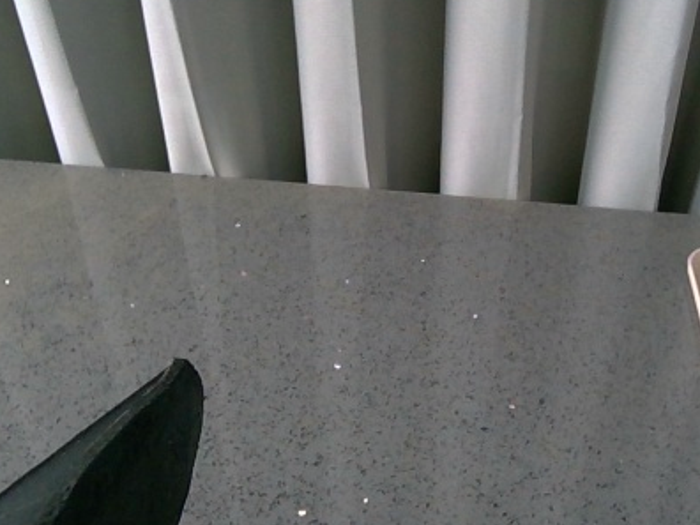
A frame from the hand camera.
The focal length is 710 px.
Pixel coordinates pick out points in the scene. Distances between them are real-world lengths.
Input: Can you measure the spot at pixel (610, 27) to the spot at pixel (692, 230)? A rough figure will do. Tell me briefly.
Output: About 8 in.
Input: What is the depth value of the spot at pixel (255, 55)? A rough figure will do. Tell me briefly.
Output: Close to 26 in.
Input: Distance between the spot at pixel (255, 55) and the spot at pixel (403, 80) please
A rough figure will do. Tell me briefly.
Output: 5 in or so.
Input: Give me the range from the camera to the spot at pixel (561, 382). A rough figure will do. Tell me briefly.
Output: About 18 in from the camera.
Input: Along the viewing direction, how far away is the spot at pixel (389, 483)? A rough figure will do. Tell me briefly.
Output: Somewhere near 15 in.
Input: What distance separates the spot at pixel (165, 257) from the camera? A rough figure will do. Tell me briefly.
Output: I'd estimate 23 in.
